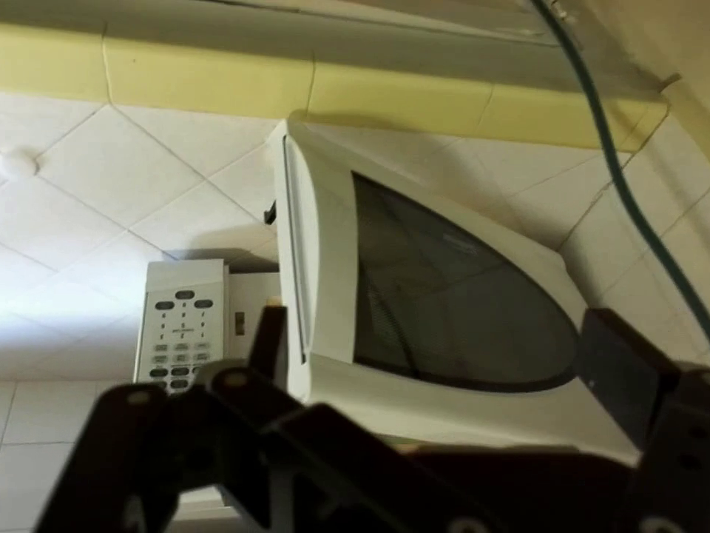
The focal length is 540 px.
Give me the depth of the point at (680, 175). 50.2 cm.
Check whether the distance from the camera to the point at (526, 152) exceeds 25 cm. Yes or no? Yes.
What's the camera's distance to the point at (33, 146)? 44.1 cm.
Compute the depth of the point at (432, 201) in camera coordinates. 50.0 cm.
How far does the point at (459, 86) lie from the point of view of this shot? 45.5 cm.
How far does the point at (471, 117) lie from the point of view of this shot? 48.1 cm.
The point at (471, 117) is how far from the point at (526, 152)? 8.1 cm.
